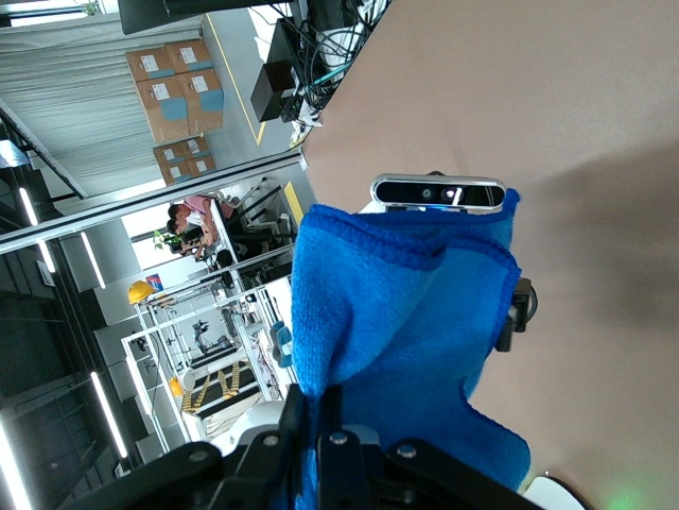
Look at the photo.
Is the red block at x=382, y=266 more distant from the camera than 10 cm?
no red block in this image
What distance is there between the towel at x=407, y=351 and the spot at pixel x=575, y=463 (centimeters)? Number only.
74.0
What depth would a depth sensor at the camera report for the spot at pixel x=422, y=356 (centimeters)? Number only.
16.4
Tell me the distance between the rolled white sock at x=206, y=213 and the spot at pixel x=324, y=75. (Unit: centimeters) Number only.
no rolled white sock visible
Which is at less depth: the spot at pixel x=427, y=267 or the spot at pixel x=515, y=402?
spot at pixel x=427, y=267
